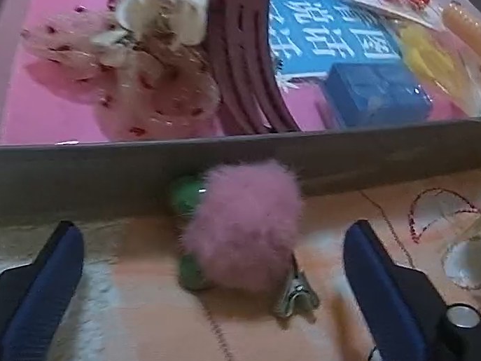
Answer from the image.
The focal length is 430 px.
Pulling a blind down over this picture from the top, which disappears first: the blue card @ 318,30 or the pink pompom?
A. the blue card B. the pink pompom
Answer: A
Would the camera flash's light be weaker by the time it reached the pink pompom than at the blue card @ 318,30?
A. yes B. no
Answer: B
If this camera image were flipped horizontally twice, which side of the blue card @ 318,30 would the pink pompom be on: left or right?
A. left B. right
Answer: A
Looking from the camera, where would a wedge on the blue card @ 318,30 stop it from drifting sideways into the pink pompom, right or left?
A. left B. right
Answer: A
